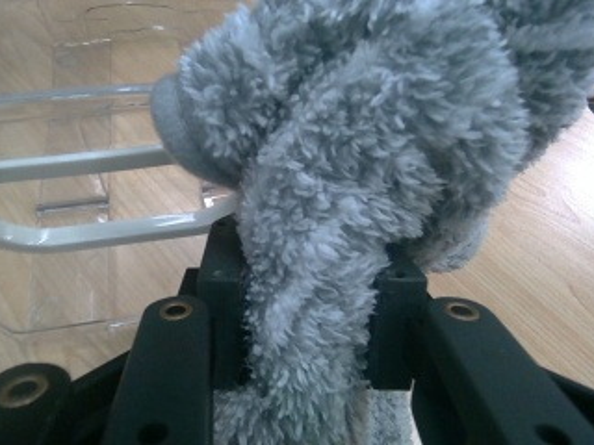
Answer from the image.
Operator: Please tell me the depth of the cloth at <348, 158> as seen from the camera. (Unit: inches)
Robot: About 2.8 in from the camera.
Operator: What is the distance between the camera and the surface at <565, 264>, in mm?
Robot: Its depth is about 259 mm.
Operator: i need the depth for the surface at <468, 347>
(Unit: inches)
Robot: Estimated at 2.5 in.
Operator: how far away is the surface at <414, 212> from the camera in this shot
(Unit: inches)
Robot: The depth is 3.1 in.
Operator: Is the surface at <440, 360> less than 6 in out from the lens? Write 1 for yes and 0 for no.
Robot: 1
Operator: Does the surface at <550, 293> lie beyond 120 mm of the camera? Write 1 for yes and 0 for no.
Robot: 1
